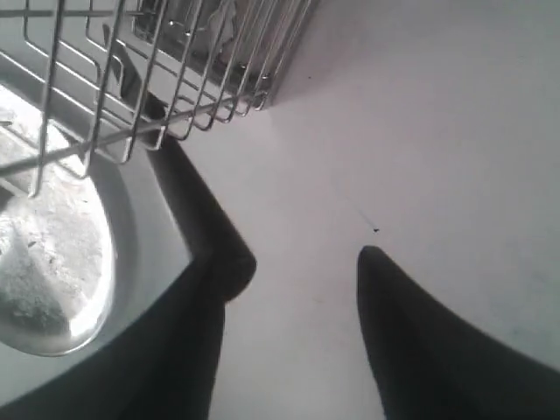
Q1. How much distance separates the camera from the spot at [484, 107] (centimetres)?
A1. 23.5 centimetres

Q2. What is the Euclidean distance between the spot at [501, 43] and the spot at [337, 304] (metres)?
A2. 0.181 metres

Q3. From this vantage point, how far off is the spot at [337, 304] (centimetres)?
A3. 28.8 centimetres

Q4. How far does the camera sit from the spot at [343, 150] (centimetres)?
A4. 26.6 centimetres

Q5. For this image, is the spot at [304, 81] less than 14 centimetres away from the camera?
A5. No

